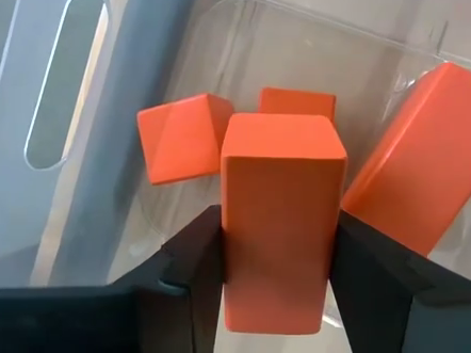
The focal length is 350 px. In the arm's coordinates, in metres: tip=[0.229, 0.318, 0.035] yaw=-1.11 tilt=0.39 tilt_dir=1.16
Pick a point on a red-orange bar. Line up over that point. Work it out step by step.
Red-orange bar: pixel (281, 209)
Where the gripper would land: (283, 224)
Error right in the image ~ 0.004 m
Error up in the image ~ 0.009 m
Image right, in the arm's axes = (cos(yaw), sin(yaw)) = (cos(-1.11), sin(-1.11)) = (0.445, -0.896)
Image up, in the arm's axes = (-sin(yaw), cos(yaw)) = (0.896, 0.445)
Move = error right * image right + error up * image up = 0.004 * (0.445, -0.896) + 0.009 * (0.896, 0.445) = (0.010, 0.000) m
Target = tip + move = (0.229, 0.318) + (0.010, 0.000) = (0.239, 0.318) m
Distance to move = sqrt(0.010**2 + 0.000**2) = 0.010 m
Lined up already (within 0.02 m)? 0.010 < 0.02, so yes
